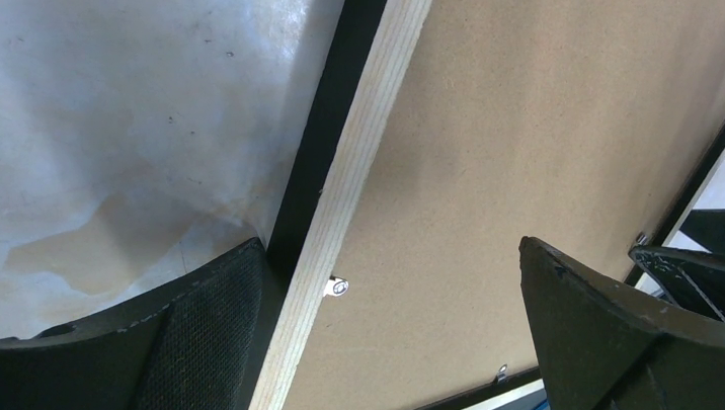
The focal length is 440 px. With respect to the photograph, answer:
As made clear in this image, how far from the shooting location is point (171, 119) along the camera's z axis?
0.119 meters

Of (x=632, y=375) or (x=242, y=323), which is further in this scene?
(x=242, y=323)

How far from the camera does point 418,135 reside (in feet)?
0.530

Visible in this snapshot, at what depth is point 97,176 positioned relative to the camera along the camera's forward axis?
117 millimetres

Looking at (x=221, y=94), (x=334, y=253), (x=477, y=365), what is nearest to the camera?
(x=221, y=94)

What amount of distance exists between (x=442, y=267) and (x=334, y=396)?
0.271 ft

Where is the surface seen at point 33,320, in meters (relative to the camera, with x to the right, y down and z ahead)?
(-0.091, 0.032, 0.128)

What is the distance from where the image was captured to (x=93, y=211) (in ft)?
0.396

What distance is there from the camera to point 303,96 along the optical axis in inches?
5.29

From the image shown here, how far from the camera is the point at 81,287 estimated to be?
0.130 meters

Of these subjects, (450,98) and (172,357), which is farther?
(450,98)

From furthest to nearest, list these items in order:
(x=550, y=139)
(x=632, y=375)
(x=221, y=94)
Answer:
(x=550, y=139) → (x=221, y=94) → (x=632, y=375)

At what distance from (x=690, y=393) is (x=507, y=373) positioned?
0.963ft

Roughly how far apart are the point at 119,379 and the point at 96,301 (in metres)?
0.072

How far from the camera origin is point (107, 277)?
0.132 metres

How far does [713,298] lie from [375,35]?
291 millimetres

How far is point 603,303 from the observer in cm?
8.7

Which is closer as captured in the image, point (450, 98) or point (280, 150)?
point (280, 150)

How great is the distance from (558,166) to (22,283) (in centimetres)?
22.3

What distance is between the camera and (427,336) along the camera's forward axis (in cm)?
23.8

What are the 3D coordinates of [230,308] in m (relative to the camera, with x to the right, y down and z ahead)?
(-0.035, 0.027, 0.120)

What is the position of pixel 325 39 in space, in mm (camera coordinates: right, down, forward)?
(-11, -49, 129)
